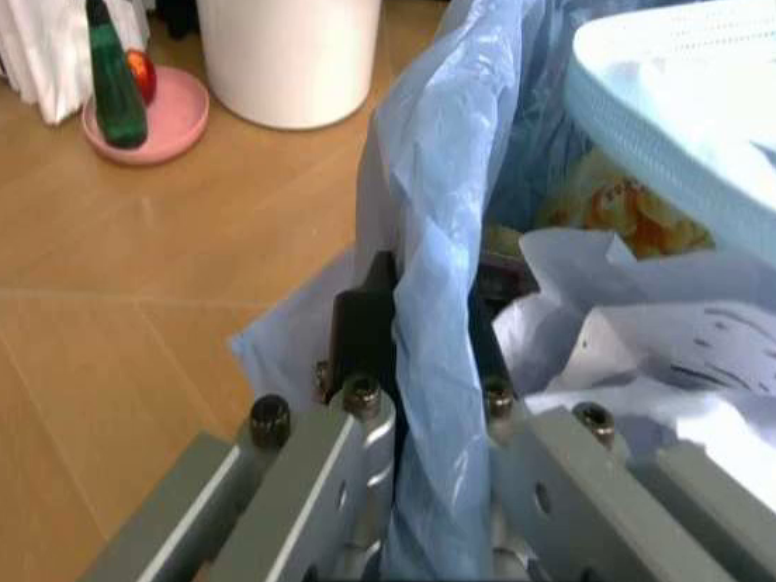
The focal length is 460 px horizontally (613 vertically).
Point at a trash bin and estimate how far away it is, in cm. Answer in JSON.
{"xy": [287, 6], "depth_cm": 71.3}
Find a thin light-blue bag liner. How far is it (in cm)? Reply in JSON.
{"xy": [471, 139], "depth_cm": 10.2}
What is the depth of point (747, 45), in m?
0.124
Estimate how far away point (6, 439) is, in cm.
50.8
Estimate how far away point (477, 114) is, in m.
0.105
